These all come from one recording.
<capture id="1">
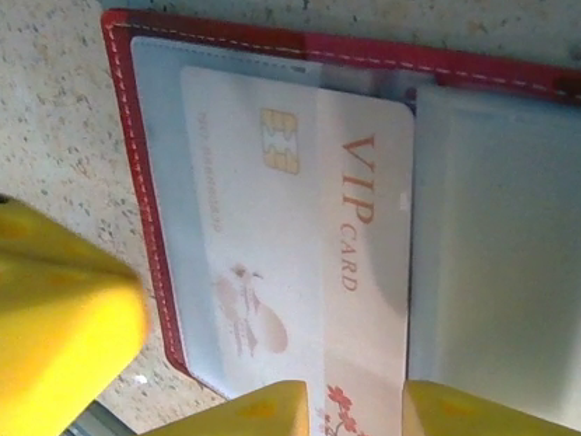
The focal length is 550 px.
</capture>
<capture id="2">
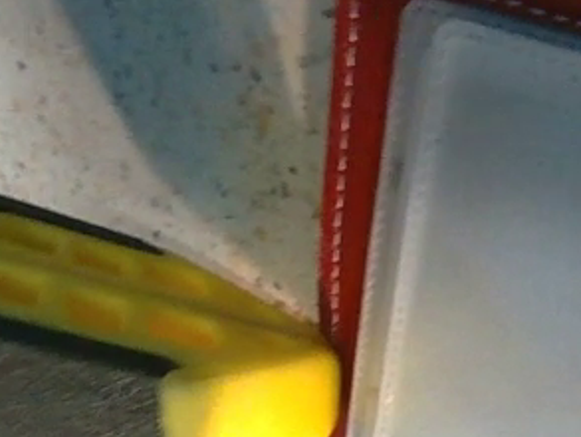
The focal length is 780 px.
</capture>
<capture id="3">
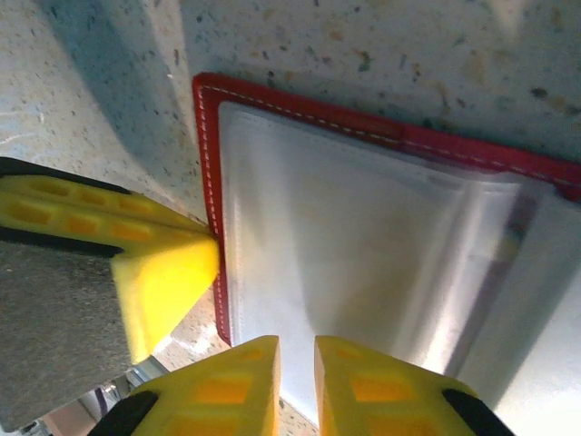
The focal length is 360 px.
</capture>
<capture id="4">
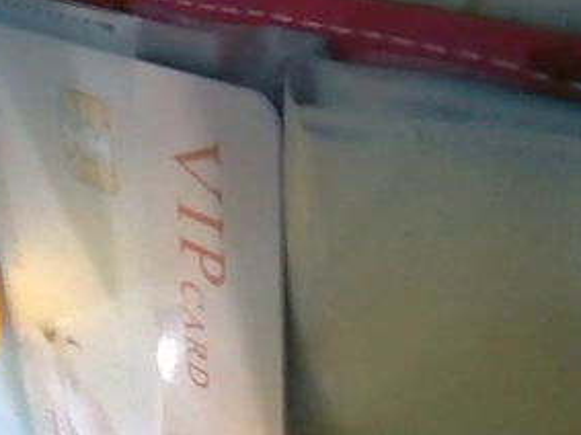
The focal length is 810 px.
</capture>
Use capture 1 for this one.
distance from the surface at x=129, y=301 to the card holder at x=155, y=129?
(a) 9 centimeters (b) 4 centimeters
b
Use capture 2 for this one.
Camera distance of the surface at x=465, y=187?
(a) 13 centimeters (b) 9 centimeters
b
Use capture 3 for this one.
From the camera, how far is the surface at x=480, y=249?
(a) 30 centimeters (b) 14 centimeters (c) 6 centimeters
c
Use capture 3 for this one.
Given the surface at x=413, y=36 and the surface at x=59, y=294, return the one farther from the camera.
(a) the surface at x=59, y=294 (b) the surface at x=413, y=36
a
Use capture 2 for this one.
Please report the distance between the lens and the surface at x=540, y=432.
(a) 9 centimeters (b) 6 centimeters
a
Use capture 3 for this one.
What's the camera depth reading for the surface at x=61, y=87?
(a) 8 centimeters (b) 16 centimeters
b
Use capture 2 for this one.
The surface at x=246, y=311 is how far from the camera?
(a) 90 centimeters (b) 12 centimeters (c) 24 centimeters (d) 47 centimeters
b
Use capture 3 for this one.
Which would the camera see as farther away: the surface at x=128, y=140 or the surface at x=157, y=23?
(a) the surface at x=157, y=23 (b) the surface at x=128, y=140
b
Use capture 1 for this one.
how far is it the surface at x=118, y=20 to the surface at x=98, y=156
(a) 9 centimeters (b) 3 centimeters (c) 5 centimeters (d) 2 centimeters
c
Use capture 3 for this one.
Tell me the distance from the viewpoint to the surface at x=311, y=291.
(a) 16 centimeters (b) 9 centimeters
b
